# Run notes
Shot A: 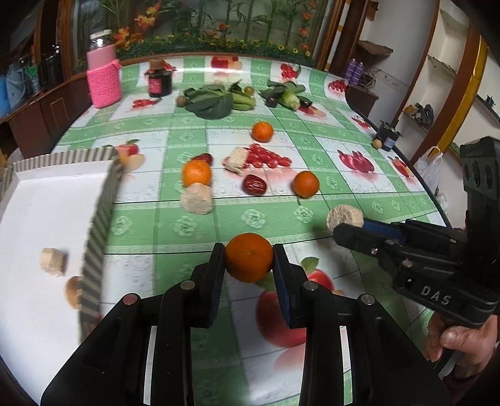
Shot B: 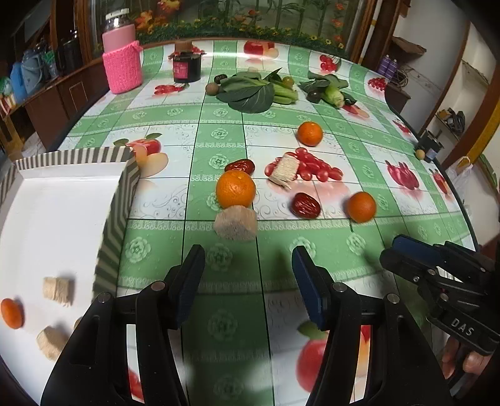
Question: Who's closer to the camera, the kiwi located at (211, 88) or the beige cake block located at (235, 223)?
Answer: the beige cake block

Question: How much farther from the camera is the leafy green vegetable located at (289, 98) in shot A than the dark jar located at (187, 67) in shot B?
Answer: 9.3 cm

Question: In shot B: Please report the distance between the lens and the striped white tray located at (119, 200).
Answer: around 12.6 cm

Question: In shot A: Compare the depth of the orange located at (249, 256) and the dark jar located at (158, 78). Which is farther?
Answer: the dark jar

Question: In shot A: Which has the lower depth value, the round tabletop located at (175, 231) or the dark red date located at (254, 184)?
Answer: the round tabletop

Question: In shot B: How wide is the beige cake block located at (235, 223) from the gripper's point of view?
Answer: around 3.3 cm

